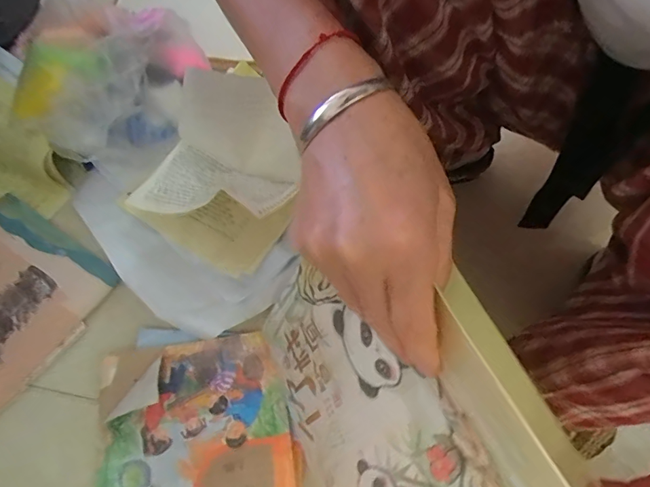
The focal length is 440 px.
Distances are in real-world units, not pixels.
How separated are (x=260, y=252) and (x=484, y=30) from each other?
32.7 centimetres

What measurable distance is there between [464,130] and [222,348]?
319 mm

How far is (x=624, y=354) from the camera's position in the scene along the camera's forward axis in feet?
0.768

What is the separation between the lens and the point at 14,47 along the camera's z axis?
0.683 meters

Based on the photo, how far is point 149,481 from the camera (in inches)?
16.12

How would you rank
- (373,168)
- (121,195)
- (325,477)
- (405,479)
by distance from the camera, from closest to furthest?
(373,168), (405,479), (325,477), (121,195)

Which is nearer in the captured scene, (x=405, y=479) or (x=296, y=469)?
(x=405, y=479)

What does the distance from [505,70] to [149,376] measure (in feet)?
1.358

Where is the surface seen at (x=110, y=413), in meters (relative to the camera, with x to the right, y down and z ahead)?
(-0.212, 0.168, 0.431)

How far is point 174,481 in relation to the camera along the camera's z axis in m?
0.410

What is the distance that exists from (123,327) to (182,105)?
0.831ft

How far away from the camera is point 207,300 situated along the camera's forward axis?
1.558 feet

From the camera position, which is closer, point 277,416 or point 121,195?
point 277,416

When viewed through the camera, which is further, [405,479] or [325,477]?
[325,477]

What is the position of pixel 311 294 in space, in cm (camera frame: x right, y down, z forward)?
(-1.1, 4.1, 35.1)

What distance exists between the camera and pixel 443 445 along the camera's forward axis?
9.78 inches

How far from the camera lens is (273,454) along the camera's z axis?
0.420m

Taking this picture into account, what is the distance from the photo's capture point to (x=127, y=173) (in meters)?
0.509

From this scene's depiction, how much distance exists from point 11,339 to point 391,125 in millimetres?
481

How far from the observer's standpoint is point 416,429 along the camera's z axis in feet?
0.877

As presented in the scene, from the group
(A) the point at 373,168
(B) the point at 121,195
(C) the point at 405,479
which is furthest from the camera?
(B) the point at 121,195

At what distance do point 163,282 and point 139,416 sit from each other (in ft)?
0.443

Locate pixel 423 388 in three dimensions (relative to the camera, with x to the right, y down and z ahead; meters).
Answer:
(0.057, 0.085, 0.254)
